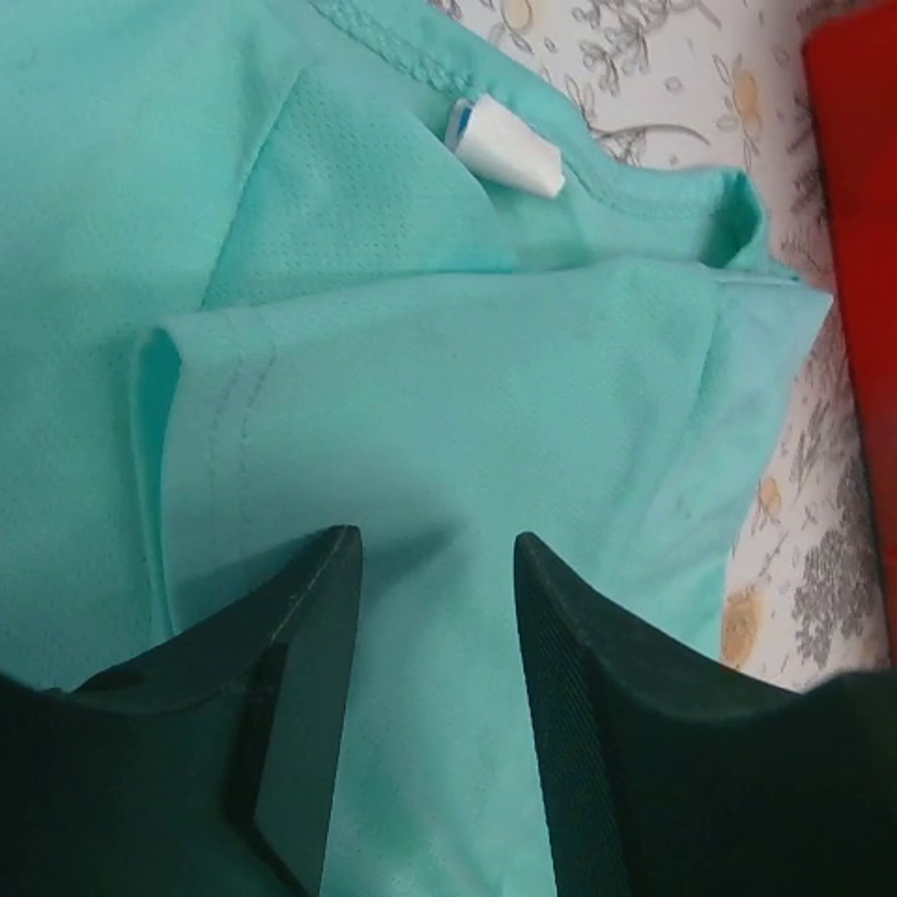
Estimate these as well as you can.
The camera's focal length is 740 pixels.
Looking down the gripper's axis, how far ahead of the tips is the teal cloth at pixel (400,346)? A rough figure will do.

Approx. 0.03 m

